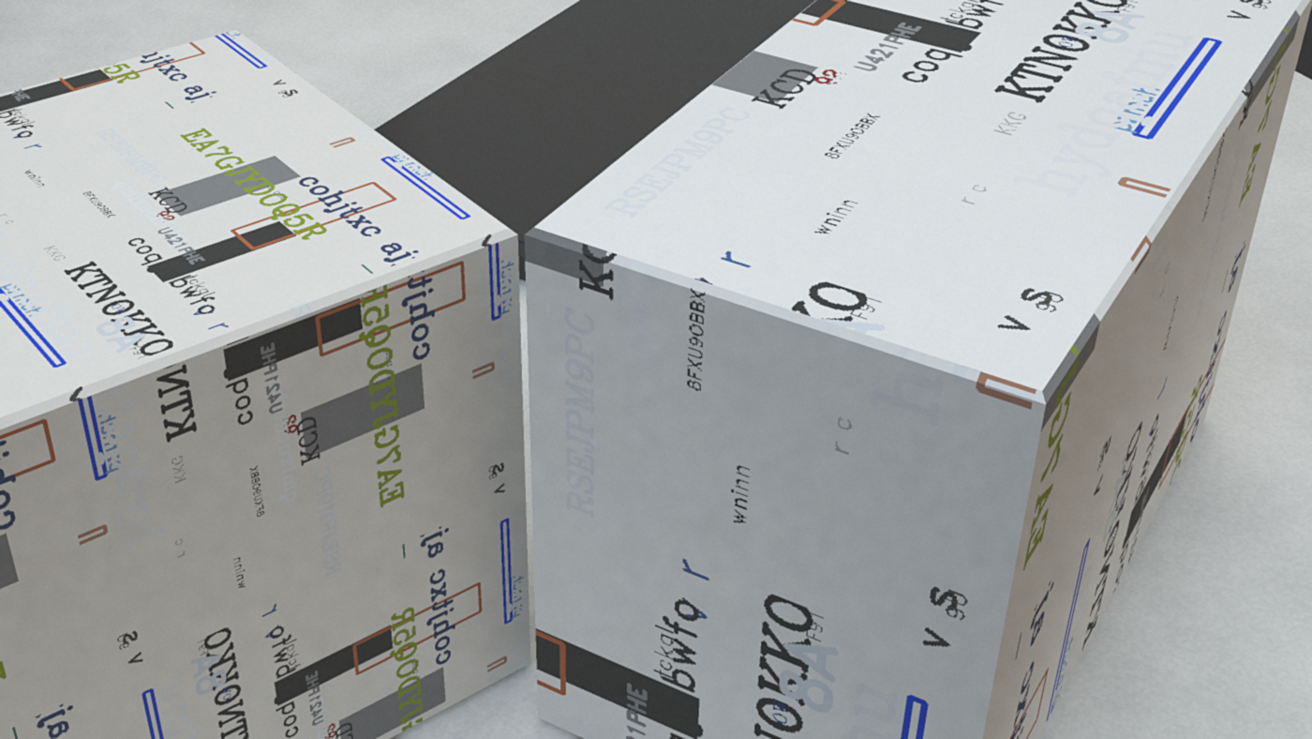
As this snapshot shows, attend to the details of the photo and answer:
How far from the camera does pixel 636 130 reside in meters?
0.36

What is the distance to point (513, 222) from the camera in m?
0.33

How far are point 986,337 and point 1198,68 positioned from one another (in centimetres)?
7.4

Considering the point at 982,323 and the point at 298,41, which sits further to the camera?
the point at 298,41

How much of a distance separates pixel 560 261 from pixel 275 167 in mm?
45

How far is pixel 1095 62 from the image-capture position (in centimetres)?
23.0

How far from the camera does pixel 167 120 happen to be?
8.83 inches

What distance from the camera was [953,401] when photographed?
0.17 metres

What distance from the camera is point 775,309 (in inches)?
7.10

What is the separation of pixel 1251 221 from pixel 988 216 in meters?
0.09

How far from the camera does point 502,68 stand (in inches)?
15.12

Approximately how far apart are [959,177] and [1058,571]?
0.160 ft

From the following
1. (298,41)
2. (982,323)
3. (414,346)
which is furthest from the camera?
(298,41)

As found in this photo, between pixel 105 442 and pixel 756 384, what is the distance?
6.9cm

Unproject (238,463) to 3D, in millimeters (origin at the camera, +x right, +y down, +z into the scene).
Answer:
(-47, 11, 194)

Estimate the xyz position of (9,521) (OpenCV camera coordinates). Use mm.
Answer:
(-67, 16, 178)

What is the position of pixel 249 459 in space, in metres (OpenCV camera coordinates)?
(-0.046, 0.010, 0.195)

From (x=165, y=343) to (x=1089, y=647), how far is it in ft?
0.46

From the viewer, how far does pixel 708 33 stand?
40.2 centimetres

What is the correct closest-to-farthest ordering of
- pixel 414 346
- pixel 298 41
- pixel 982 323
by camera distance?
pixel 982 323, pixel 414 346, pixel 298 41

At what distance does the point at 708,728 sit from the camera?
0.722ft

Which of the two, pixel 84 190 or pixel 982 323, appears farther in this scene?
pixel 84 190

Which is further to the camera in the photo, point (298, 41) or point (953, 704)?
point (298, 41)
